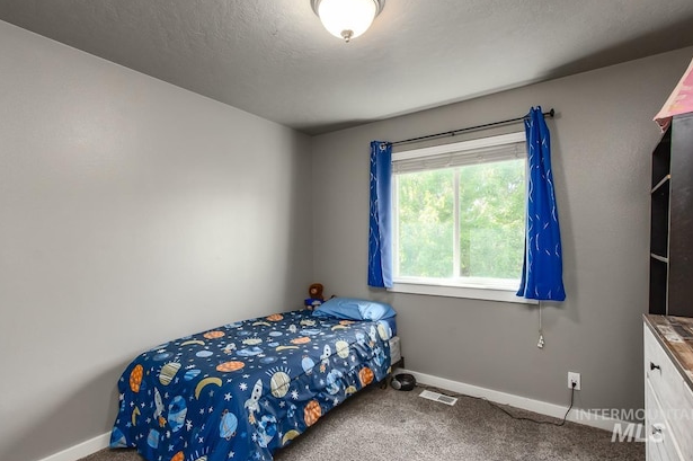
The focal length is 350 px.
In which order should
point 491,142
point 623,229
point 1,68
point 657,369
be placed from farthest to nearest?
point 491,142, point 623,229, point 1,68, point 657,369

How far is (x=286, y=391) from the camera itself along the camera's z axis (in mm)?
1997

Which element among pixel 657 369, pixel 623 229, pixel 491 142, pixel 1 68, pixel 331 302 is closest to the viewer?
pixel 657 369

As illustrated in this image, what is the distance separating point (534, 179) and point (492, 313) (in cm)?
107

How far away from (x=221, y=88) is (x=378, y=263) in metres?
1.96

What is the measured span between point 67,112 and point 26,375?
151 centimetres

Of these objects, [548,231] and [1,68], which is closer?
[1,68]

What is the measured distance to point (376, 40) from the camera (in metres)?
2.00

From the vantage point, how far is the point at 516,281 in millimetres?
2741

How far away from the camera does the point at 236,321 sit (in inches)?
119

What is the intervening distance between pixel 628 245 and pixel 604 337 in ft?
2.10

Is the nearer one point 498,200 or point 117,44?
point 117,44

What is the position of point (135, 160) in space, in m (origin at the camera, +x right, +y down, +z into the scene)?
(-1.43, -0.48, 2.39)

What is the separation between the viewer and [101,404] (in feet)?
7.17

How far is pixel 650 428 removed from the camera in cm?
154

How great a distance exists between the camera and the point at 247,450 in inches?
65.6

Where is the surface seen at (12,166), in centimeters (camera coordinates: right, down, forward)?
(-179, -34, 189)

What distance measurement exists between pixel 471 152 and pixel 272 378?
2288mm

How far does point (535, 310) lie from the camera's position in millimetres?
2580

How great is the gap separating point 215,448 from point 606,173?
2.85 metres

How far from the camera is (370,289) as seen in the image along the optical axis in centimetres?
344

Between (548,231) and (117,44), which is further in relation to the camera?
(548,231)

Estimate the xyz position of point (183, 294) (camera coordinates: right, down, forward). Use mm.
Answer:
(-1238, 488, 2647)
